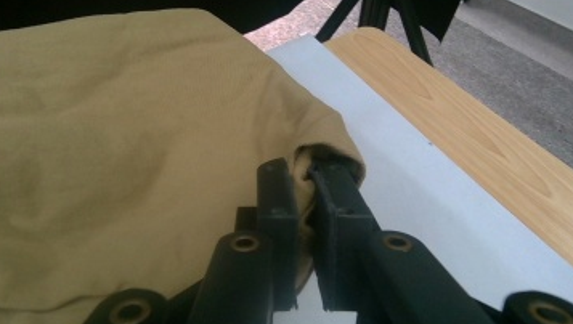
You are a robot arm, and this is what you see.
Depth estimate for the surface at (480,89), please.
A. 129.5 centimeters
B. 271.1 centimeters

A

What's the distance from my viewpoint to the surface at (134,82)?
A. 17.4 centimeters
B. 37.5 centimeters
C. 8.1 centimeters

A

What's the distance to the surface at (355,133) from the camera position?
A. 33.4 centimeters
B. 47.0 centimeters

A

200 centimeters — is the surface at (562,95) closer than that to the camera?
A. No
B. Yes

B

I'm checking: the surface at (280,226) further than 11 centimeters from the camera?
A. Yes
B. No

B

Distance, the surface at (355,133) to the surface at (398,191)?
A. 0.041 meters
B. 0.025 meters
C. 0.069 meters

C

